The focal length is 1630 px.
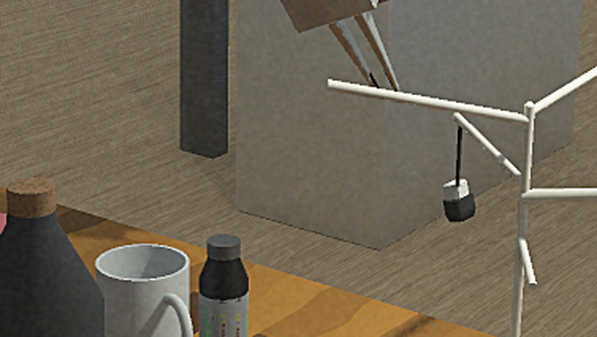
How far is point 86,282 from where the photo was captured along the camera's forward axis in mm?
1043

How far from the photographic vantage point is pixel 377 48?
1.582m

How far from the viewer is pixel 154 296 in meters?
1.409

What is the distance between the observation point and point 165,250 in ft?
4.832

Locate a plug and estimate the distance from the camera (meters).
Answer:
(458, 201), 1.405 meters
